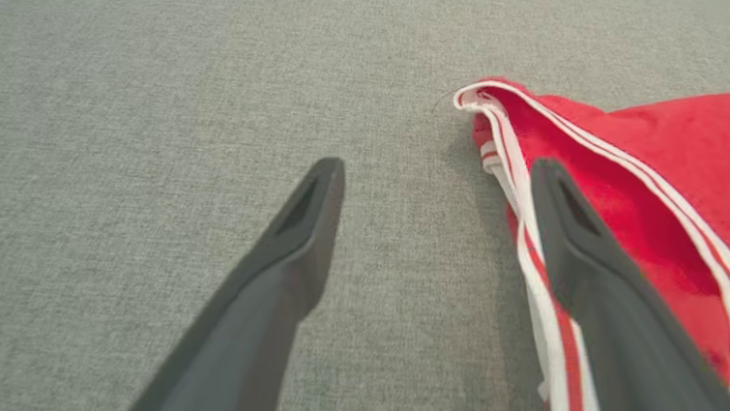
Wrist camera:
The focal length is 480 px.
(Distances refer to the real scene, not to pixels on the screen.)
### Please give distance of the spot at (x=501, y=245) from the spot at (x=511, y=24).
173 mm

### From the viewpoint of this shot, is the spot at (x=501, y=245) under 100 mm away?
Nope

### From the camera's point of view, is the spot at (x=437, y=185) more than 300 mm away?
Nope

